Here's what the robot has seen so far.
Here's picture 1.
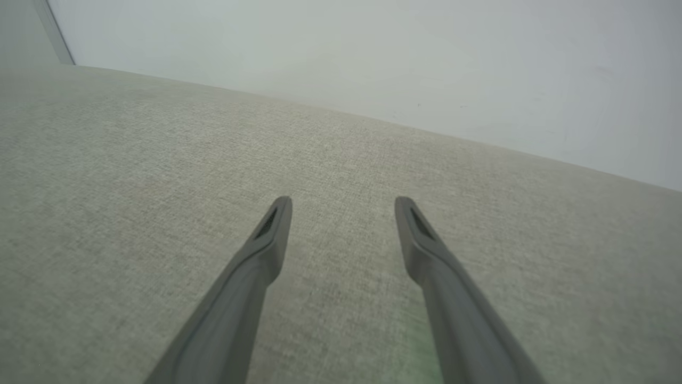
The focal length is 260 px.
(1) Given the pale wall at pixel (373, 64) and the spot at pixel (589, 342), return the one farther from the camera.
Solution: pale wall at pixel (373, 64)
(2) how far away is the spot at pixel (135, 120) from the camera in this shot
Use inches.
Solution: 8.6
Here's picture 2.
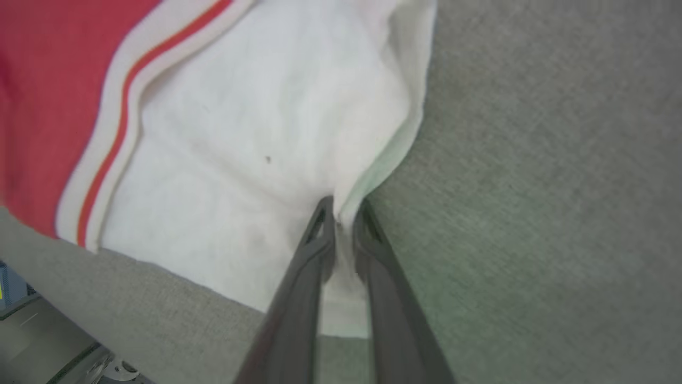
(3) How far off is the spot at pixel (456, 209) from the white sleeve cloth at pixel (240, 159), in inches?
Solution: 3.1
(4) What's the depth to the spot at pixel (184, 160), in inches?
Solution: 4.0
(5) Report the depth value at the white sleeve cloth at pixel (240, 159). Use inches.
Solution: 3.8
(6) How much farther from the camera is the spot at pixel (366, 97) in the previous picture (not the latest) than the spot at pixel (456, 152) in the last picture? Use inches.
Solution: 15.6
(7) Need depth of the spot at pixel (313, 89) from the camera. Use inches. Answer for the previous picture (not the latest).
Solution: 20.0
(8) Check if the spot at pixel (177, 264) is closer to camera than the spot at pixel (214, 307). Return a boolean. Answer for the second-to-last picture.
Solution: False
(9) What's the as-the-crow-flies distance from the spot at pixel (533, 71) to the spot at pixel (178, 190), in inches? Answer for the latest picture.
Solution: 5.2
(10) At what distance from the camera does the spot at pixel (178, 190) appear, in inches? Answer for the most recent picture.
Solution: 4.1
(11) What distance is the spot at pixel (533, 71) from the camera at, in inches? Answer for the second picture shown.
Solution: 3.0
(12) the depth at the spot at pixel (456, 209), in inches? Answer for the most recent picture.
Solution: 3.4
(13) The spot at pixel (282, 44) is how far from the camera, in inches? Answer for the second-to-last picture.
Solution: 18.8
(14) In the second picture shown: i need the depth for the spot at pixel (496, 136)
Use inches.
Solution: 3.2
